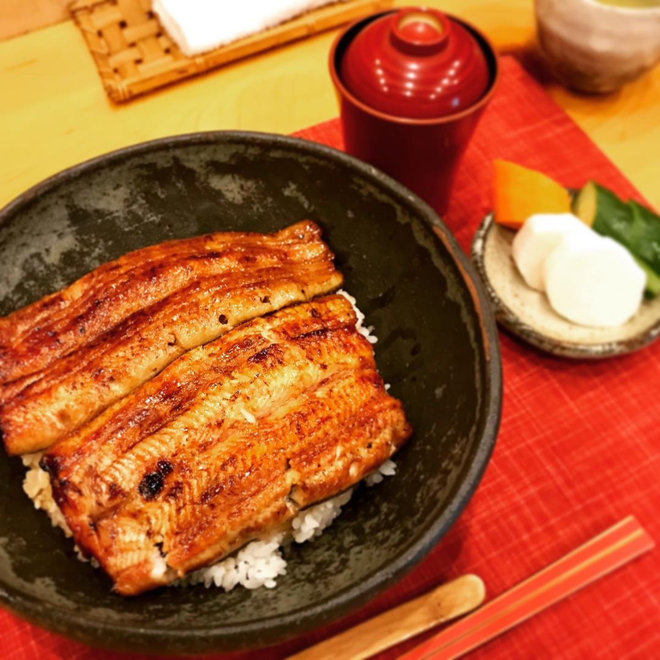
- Checking: how far is the white pickled radish slice at (593, 280) from my camera right now? Measure in inches.
- 16 inches from the camera.
- What's the camera's distance to the lacquer bowl lid? Measure in inches.
- The camera is 15 inches from the lacquer bowl lid.
- How much further from the lens than the grilled eel fillet at (226, 443) is the orange pickled squash at (525, 194)? Measure in inches.
- Around 4 inches deeper.
- For this image, determine the depth of pixel (652, 271). Measure in inches.
- I'd estimate 16 inches.
- What's the depth to pixel (110, 187)? Measure in inches.
- That's 15 inches.
- How far does the camera sit from pixel (111, 283)? Measure in inches.
- That's 14 inches.
- Give the depth of pixel (614, 480) relative to the camera. Measure in inches.
- Its depth is about 15 inches.
